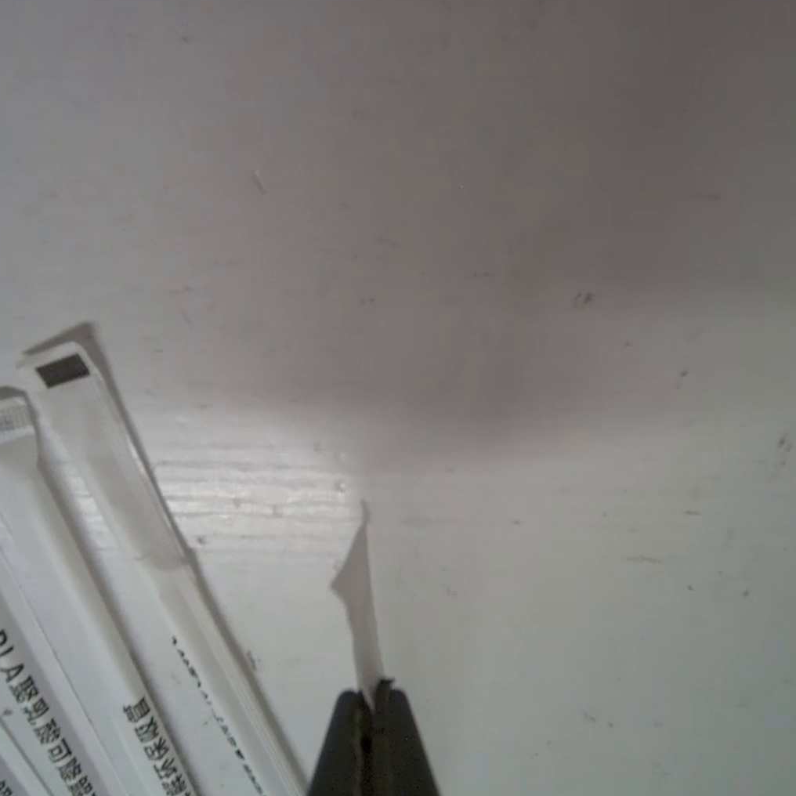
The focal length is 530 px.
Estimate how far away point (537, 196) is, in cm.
10.7
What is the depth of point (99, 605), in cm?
13.6
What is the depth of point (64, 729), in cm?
15.1
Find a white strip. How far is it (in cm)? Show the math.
Pixel: (63, 595)
Endpoints: (62, 663), (122, 637)
Size in the image = √((122 − 62)² + (663 − 637)²) = 65 px
Real size ≈ 1.8 cm
Depth = focal length × real size ÷ size in the image = 530 × 1.8 ÷ 65 = 14.7 cm
